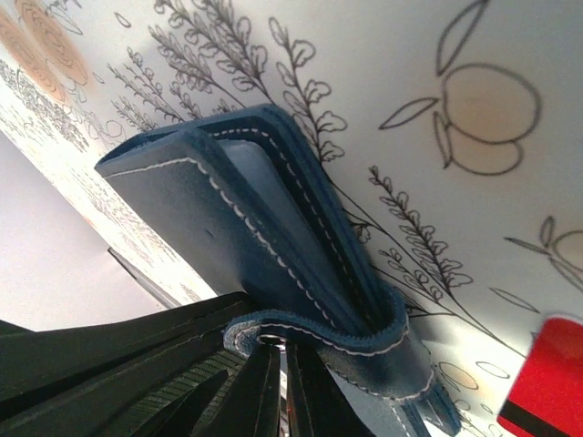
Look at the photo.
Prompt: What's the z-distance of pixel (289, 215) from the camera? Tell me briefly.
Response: The range from the camera to pixel (289, 215) is 6.8cm.

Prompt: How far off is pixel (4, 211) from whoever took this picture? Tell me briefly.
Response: Relative to the camera, pixel (4, 211) sits at a depth of 48.8cm.

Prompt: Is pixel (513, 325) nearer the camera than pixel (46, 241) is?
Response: Yep

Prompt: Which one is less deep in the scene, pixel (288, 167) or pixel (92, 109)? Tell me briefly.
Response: Of pixel (288, 167) and pixel (92, 109), the camera is closer to pixel (288, 167).

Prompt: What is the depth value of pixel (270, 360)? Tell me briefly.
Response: The depth of pixel (270, 360) is 7.9cm.

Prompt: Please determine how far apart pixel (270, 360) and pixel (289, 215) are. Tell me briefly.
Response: Pixel (289, 215) lies at a distance from pixel (270, 360) of about 3.2cm.

